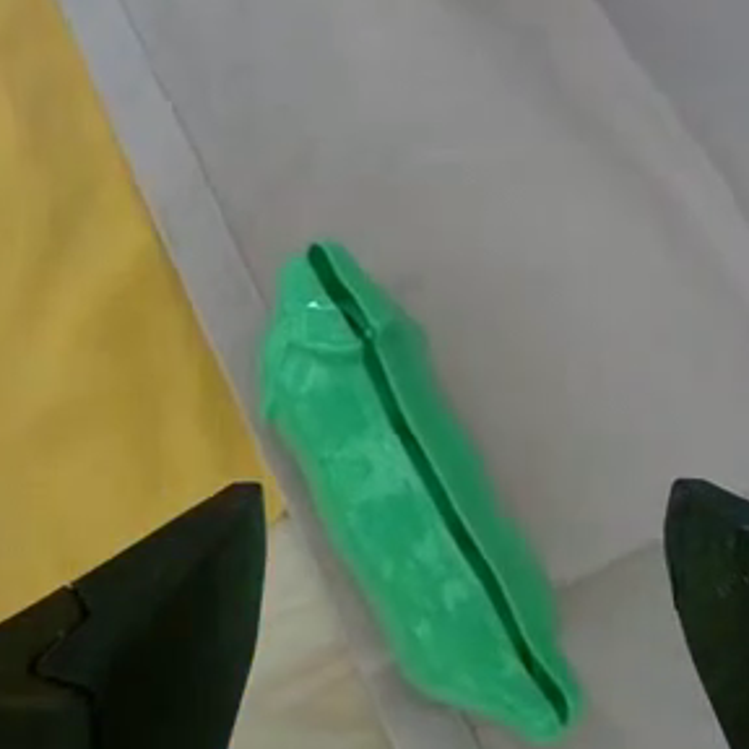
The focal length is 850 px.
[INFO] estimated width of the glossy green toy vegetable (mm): 30
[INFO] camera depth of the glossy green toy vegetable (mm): 143
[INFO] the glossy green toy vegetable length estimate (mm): 93
